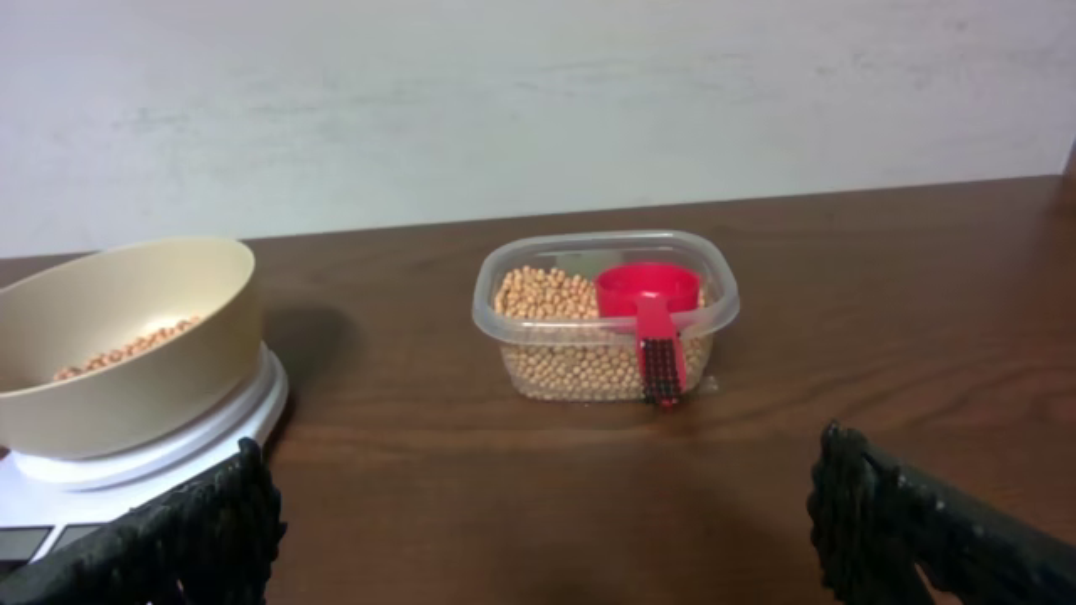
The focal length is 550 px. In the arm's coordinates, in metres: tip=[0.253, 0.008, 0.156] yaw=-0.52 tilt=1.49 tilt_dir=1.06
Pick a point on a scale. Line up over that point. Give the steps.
Scale: pixel (64, 496)
Spot straight below the gripper: below the image
Offset right in the image ≈ -0.273 m
Offset up in the image ≈ 0.140 m
Image right, in the arm's axes = (cos(yaw), sin(yaw)) = (cos(-0.52), sin(-0.52)) = (0.868, -0.497)
Image up, in the arm's axes = (-sin(yaw), cos(yaw)) = (0.497, 0.868)
Move = offset right × image right + offset up × image up = -0.273 × (0.868, -0.497) + 0.140 × (0.497, 0.868) = (-0.167, 0.257) m
Goal = tip + move = (0.253, 0.008) + (-0.167, 0.257) = (0.086, 0.265) m
Distance to move = √((-0.167)² + 0.257²) = 0.306 m
Lined up to begin with (within 0.02 m)? 0.306 ≥ 0.02, so no
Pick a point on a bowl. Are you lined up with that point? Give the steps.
Bowl: pixel (121, 293)
Spot straight below the gripper: below the image
Offset right in the image ≈ -0.296 m
Offset up in the image ≈ 0.261 m
Image right, in the arm's axes = (cos(yaw), sin(yaw)) = (cos(-0.52), sin(-0.52)) = (0.868, -0.497)
Image up, in the arm's axes = (-sin(yaw), cos(yaw)) = (0.497, 0.868)
Move = offset right × image right + offset up × image up = -0.296 × (0.868, -0.497) + 0.261 × (0.497, 0.868) = (-0.127, 0.374) m
Goal = tip + move = (0.253, 0.008) + (-0.127, 0.374) = (0.126, 0.382) m
Distance to move = √((-0.127)² + 0.374²) = 0.395 m
Lined up (within 0.02 m)? 0.395 ≥ 0.02, so no
